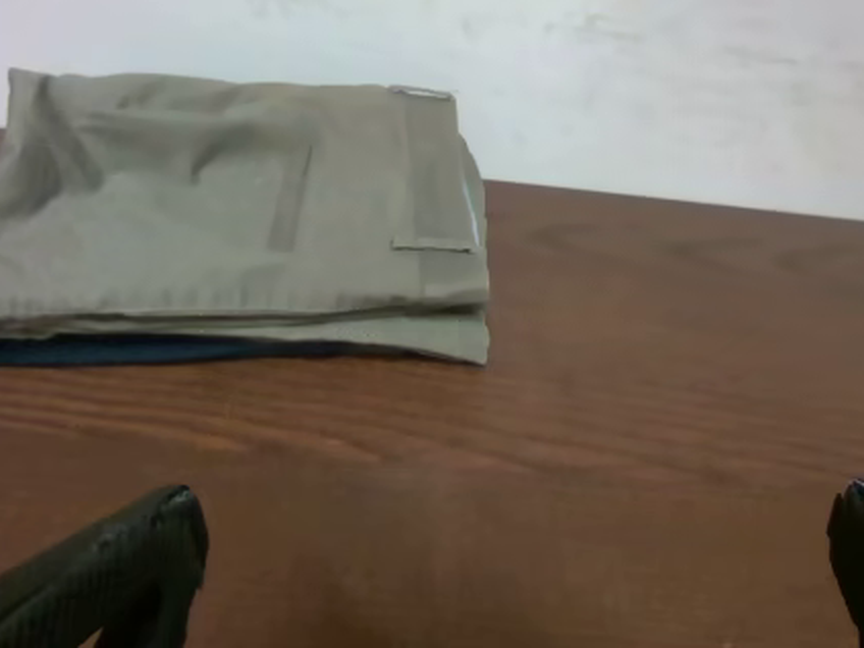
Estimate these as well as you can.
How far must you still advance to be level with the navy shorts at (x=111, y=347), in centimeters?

22.3 centimeters

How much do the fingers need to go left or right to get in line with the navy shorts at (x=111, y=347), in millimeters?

left: 213 millimeters

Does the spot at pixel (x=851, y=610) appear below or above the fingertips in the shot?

below

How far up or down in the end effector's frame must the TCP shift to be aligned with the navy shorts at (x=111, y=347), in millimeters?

down: 110 millimeters

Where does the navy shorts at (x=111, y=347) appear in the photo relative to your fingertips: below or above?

above

